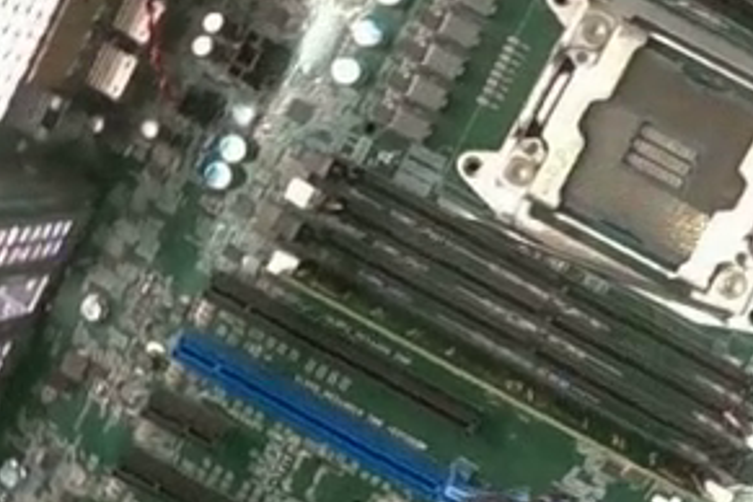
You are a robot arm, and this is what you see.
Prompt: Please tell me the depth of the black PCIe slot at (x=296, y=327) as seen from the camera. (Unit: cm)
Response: ~29.9cm

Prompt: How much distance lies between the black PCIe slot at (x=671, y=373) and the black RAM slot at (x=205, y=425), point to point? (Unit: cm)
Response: ~13.7cm

